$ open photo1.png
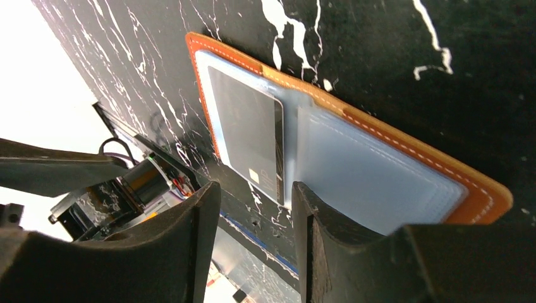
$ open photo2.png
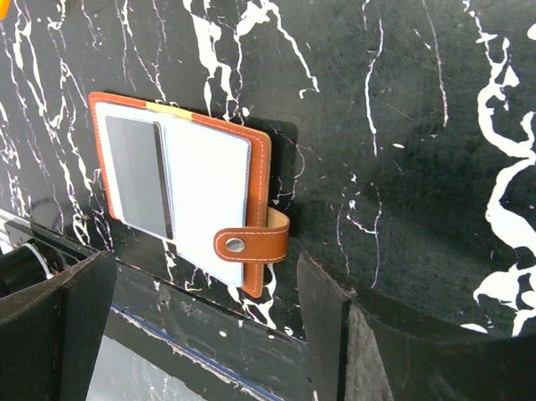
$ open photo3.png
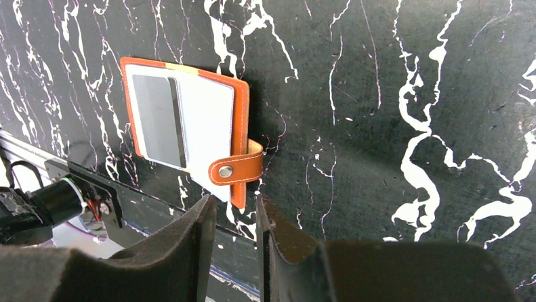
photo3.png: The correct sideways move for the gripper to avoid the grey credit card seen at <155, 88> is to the right.
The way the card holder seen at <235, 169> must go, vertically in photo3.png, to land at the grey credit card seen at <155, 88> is up.
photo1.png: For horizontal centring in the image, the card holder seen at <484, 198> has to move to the left.
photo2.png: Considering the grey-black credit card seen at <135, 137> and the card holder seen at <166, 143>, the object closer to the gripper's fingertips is the card holder.
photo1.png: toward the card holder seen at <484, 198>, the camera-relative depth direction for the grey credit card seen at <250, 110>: closer
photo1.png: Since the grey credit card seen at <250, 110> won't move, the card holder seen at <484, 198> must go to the left in the image to meet it.
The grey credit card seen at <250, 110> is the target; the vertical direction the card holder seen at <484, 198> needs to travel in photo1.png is up.
